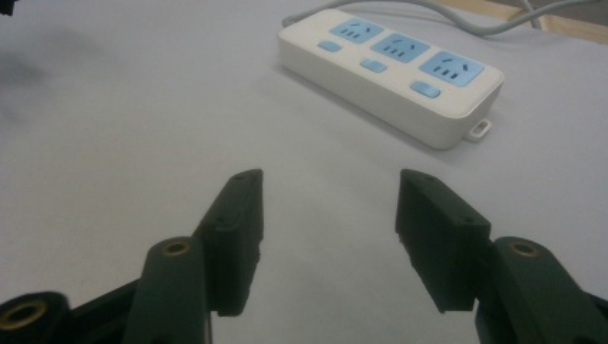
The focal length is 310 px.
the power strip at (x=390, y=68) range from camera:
9 in
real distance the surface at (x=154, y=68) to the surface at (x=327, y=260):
9 in
